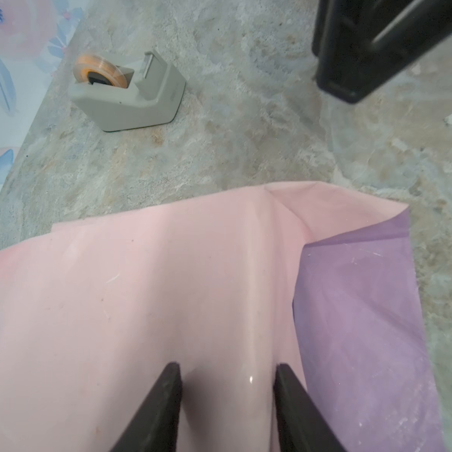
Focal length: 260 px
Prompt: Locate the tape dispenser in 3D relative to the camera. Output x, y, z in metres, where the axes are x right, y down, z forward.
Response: -0.098, -0.118, 0.245

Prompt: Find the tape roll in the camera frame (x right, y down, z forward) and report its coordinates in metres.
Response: -0.132, -0.141, 0.243

